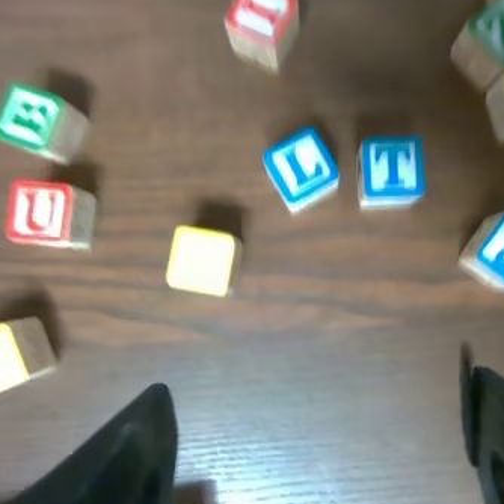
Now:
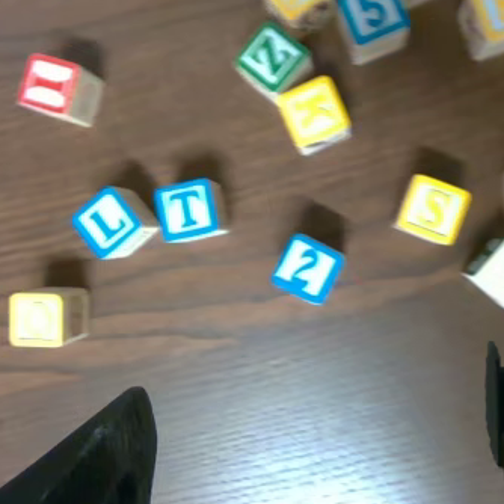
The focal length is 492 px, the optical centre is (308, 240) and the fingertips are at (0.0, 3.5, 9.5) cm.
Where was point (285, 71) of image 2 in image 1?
out of view
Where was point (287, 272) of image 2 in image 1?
[492, 250]
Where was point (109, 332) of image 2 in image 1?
[258, 292]
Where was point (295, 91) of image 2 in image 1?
out of view
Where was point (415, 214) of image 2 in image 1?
out of view
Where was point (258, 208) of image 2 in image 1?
[443, 187]
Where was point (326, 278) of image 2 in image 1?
out of view
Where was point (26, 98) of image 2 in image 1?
[235, 20]
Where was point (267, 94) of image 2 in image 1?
[475, 71]
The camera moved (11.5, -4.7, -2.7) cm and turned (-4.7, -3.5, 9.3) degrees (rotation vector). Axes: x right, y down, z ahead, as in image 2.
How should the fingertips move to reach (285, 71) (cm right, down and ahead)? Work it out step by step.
In image 1: out of view, so can't triangulate
Estimated depth ≈ 26.2 cm
Right of the camera = (x - centre x) · depth / focal length = (285 - 308) · 26.2 / 492 = -1.2 cm
Down from the camera = (y - centre y) · depth / focal length = (71 - 240) · 26.2 / 492 = -9.0 cm
Offset = (right, down, depth) - fingertips = (-1.2, -9.0, 26.2) - (0.0, 3.5, 9.5) = (-1.2, -12.5, 16.7) cm
Would the fingertips close on that exact spot? no
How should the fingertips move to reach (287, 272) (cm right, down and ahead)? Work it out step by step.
In image 1: (492, 250)
Lens distortion: small
Corrected for the turn = (492, 250) rotated by (4.7, 3.5, -9.3) degrees = (524, 176)
Shift in x = 524 - 287 = 237 px
Pixels from centre = 524 - 308 = 216 px
Depth = (focal length · move right - pixels from centre · move ahead) / shift = (492 · 11.5 - 216 · (-2.7)) / 237 = (5658 - (-583.2)) / 237 = 6241.2 / 237 = 26.3 cm
Right of the camera = (x - centre x) · depth / focal length = (287 - 308) · 26.3 / 492 = -1.1 cm
Down from the camera = (y - centre y) · depth / focal length = (272 - 240) · 26.3 / 492 = 1.7 cm
Offset = (right, down, depth) - fingertips = (-1.1, 1.7, 26.3) - (0.0, 3.5, 9.5) = (-1.1, -1.8, 16.8) cm
Would the fingertips close on that exact spot? no
